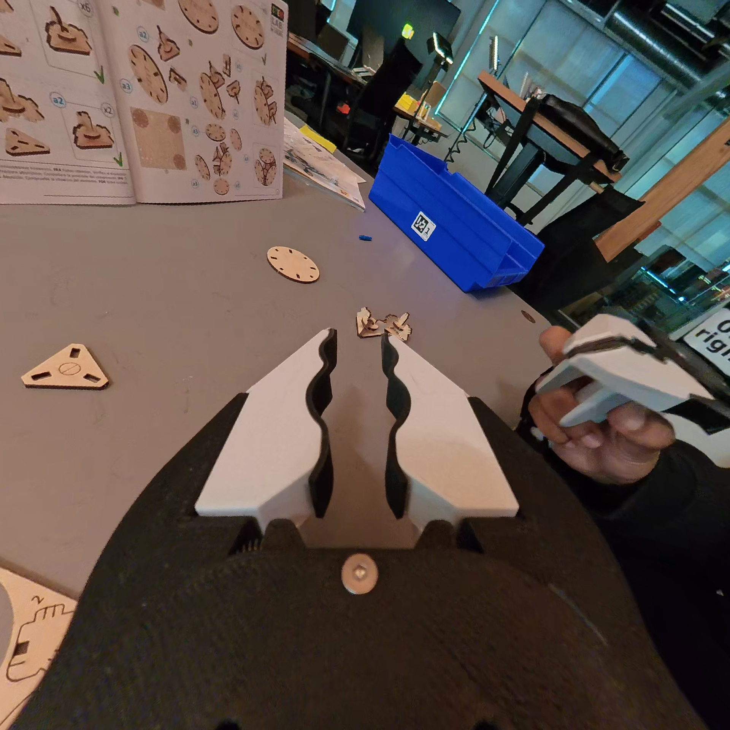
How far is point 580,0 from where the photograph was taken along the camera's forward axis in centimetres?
416.3

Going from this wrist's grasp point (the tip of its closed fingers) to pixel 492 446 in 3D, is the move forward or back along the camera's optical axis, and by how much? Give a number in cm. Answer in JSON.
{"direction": "back", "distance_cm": 7.5}

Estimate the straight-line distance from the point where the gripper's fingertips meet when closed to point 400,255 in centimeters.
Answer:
35.5

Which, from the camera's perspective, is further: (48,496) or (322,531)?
(322,531)

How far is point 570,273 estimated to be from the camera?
1857 mm

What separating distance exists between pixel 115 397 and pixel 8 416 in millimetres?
36

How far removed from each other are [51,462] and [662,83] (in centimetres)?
755.5

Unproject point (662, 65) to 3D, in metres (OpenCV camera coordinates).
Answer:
(3.947, -3.967, 4.058)

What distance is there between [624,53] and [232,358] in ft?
24.640

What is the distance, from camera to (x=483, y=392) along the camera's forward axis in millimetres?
332

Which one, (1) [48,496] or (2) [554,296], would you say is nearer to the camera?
(1) [48,496]

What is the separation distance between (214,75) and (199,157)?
0.066 m

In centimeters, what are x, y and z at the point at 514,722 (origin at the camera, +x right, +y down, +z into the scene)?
(1.8, 4.3, 3.7)

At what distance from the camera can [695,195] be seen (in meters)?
4.676

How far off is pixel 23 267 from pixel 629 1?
7.022 meters

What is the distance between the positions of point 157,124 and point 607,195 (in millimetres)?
2081

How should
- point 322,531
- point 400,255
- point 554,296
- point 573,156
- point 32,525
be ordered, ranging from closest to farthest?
point 32,525 → point 322,531 → point 400,255 → point 573,156 → point 554,296

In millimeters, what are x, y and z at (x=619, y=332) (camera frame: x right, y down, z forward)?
(129, -17, 156)

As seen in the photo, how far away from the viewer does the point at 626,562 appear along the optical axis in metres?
0.266

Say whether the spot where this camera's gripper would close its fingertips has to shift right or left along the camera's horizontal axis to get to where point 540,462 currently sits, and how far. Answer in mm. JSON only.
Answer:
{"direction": "right", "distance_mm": 43}

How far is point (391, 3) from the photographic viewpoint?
4.502 meters

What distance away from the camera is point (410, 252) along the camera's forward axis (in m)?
0.499

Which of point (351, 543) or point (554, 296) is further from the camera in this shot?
point (554, 296)

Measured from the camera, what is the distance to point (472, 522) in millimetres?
62

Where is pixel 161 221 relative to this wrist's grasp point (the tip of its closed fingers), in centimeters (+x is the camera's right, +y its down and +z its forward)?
(-16.8, -10.4, 10.0)

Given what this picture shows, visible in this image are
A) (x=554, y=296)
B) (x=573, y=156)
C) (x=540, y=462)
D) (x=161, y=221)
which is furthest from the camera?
(x=554, y=296)

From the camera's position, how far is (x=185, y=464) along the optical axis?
0.073 metres
